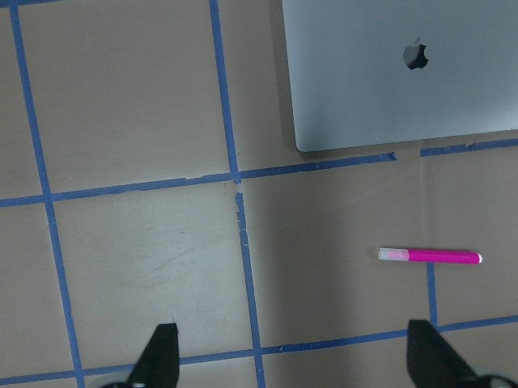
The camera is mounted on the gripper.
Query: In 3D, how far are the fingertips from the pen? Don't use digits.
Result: Thirty-eight centimetres
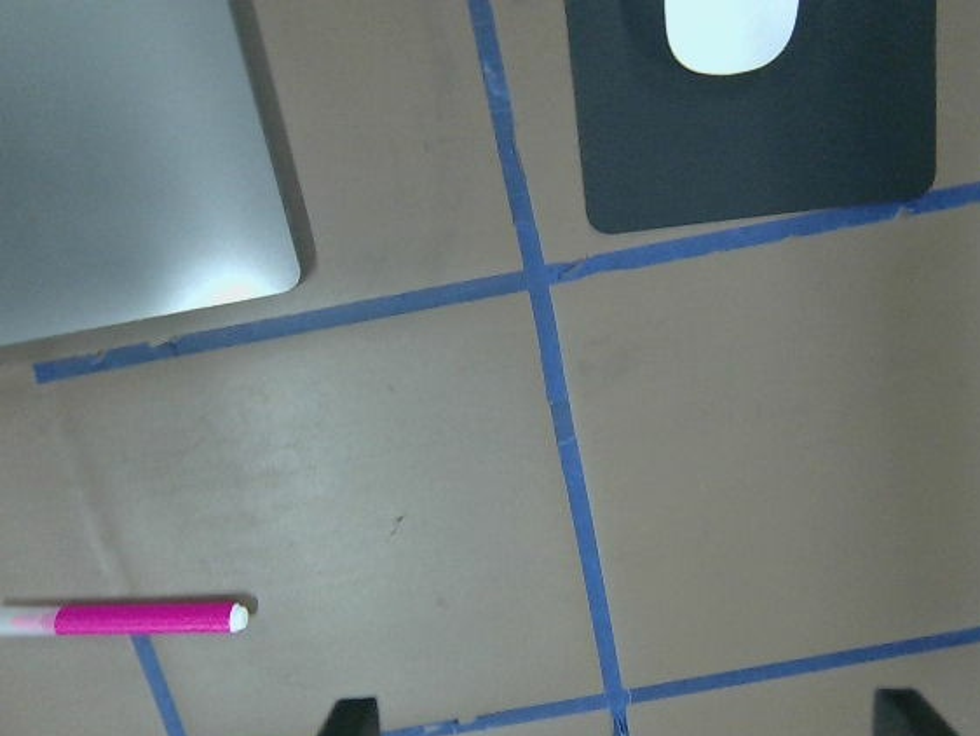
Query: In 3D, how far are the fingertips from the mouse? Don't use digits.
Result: Thirty centimetres
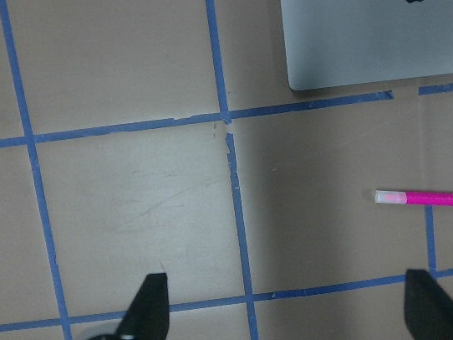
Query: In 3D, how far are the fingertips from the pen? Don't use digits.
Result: Thirty-eight centimetres
